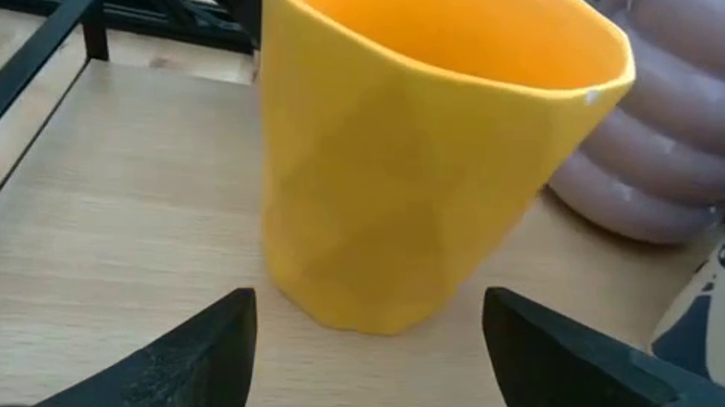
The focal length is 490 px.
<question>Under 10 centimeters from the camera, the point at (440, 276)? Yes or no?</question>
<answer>no</answer>
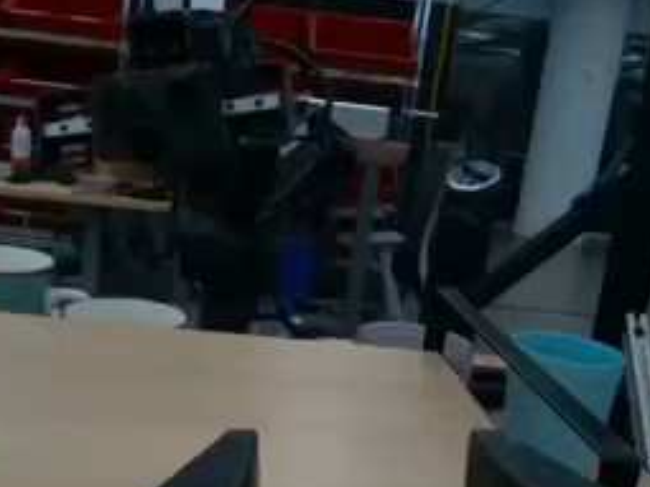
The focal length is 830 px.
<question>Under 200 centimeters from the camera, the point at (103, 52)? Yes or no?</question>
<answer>no</answer>
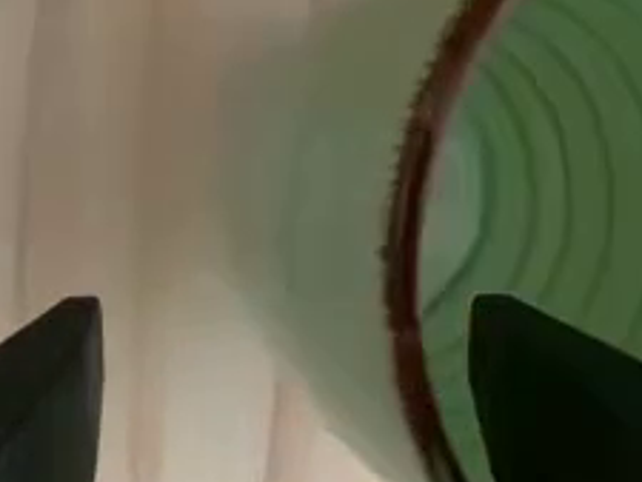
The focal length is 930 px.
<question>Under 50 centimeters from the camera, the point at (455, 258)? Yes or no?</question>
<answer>yes</answer>
